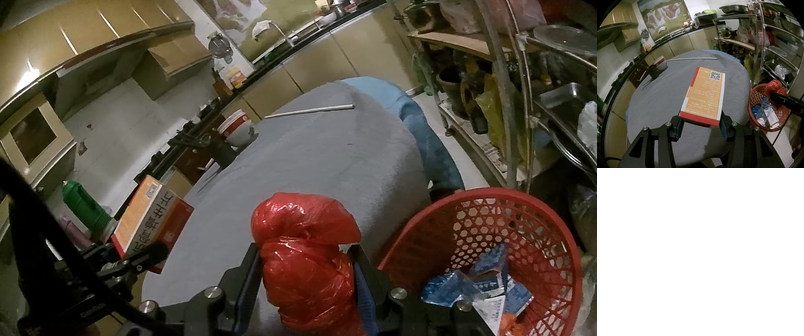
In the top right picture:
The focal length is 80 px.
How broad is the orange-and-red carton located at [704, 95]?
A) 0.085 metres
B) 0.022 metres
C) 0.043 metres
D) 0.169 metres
C

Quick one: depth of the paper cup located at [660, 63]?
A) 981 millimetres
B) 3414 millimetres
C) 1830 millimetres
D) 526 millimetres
D

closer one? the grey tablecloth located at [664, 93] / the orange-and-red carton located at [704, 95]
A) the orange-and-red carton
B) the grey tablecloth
A

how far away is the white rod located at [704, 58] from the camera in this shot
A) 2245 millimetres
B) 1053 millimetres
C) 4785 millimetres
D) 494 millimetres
D

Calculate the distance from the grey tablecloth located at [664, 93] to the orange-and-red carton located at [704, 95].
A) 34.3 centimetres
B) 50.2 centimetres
A

